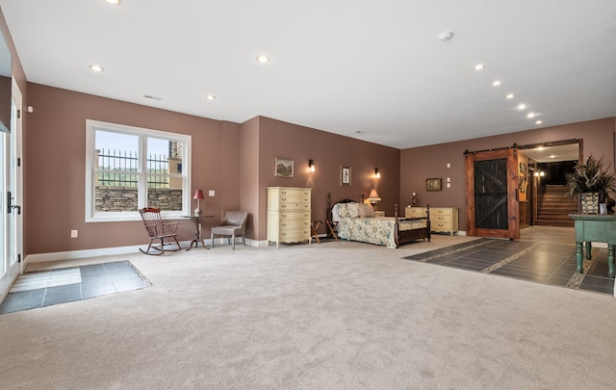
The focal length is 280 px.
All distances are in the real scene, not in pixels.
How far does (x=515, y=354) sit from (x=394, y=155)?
832 centimetres

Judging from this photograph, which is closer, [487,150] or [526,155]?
[487,150]

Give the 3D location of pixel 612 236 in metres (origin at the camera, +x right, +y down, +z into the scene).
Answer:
(3.82, 0.52, 3.57)

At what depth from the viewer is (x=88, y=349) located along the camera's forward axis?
193 cm

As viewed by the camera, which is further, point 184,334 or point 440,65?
point 440,65

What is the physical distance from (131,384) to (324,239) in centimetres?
579

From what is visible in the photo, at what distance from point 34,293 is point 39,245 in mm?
2032

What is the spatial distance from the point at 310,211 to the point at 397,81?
10.8ft

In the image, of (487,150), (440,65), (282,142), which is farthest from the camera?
(487,150)

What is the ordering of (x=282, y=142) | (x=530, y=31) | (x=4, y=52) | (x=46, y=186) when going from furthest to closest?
(x=282, y=142)
(x=46, y=186)
(x=530, y=31)
(x=4, y=52)

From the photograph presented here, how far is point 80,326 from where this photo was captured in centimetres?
226

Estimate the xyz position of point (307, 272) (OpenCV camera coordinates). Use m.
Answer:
(-0.01, 1.07, 3.95)

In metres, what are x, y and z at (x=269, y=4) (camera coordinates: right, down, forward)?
(-0.37, -1.83, 2.72)

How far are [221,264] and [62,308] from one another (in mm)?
2020

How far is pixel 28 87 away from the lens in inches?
178

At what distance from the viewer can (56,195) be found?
4.71m

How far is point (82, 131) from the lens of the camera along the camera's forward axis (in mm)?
4969

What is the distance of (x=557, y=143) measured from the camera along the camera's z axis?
22.4 feet

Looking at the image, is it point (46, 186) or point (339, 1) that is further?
point (46, 186)

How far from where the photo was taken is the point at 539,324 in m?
2.31

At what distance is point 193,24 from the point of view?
9.98 feet

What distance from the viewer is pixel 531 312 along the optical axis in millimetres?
2549

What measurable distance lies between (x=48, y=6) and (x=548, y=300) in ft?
18.7
